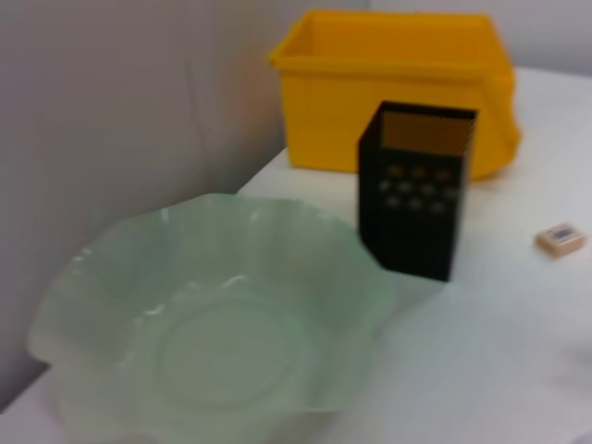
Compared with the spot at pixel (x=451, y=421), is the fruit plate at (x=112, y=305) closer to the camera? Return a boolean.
false
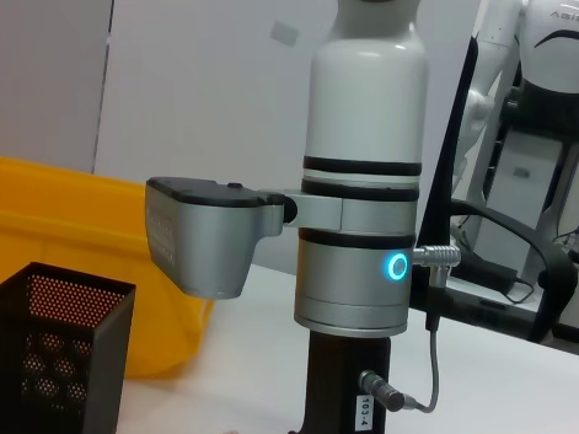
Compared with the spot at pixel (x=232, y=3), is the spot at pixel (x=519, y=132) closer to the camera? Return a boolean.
false
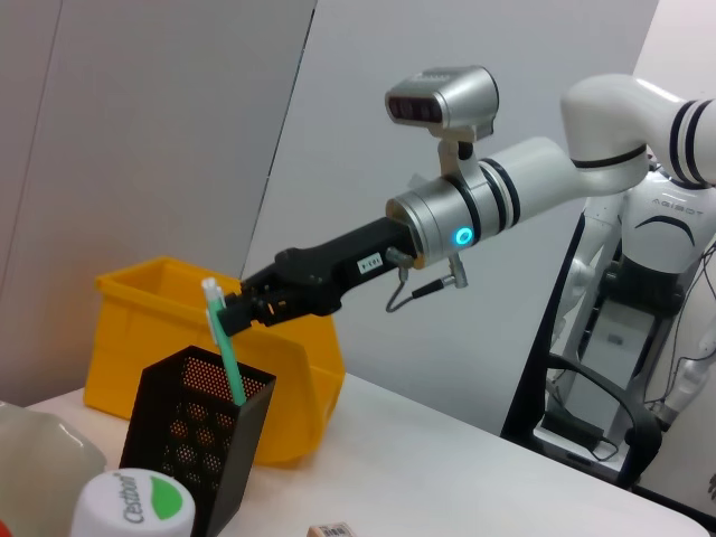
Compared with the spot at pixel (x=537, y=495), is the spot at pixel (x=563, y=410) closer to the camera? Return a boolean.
false
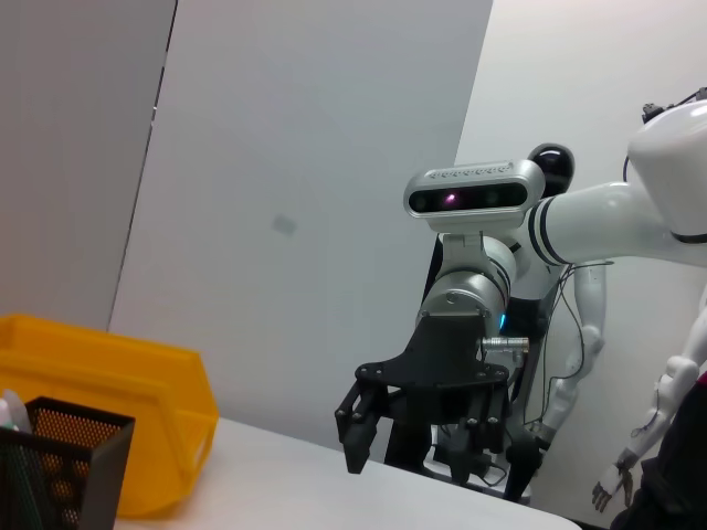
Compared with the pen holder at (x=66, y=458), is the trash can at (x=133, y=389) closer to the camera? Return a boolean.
false
